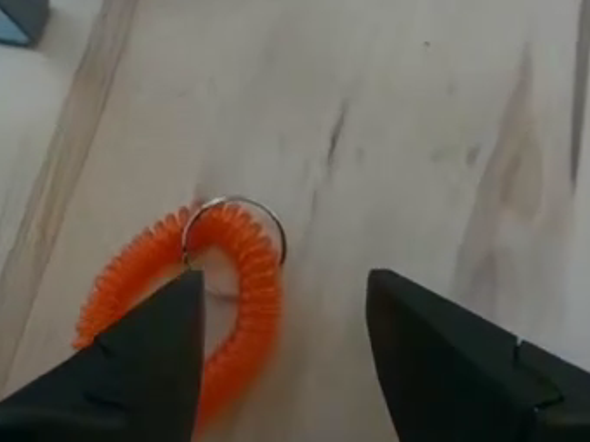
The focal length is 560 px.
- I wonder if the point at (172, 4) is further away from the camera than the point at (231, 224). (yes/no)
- yes
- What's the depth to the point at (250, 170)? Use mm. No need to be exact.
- 140 millimetres
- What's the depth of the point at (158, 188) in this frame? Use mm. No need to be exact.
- 140 millimetres
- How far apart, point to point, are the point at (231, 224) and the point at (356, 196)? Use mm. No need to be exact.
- 31 millimetres
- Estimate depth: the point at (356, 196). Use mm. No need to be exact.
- 137 millimetres
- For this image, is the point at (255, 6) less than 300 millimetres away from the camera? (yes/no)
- yes
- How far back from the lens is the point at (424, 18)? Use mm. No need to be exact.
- 147 millimetres
